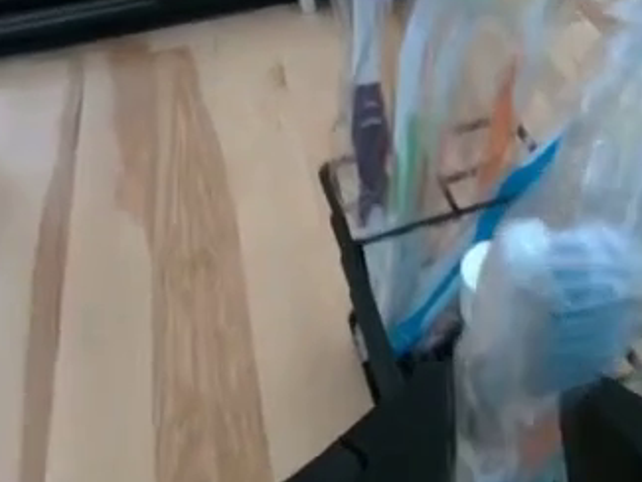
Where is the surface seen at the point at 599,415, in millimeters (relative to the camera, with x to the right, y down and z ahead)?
(35, 22, 75)

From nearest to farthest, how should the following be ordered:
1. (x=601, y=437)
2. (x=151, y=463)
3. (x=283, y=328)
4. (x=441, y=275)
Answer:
(x=601, y=437) < (x=441, y=275) < (x=151, y=463) < (x=283, y=328)

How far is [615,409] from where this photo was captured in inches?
2.99

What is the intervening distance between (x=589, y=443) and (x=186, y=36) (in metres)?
0.478

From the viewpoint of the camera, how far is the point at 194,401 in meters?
0.291

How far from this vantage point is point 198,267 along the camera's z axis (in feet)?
1.133

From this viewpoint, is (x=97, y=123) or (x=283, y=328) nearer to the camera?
(x=283, y=328)

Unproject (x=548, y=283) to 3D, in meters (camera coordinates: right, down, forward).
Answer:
(0.035, 0.007, 0.096)

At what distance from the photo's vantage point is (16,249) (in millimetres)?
379

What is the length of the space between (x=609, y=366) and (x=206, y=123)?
36.0 centimetres

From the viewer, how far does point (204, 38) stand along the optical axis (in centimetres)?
49.8

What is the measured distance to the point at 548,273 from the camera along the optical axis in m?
0.096

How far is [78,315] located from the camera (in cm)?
33.8

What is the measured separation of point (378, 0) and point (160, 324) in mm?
218

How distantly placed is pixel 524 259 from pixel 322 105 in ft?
1.107

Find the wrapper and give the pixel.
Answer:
(502, 427)

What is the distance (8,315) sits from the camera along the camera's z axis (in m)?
0.347

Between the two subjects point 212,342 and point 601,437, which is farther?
point 212,342
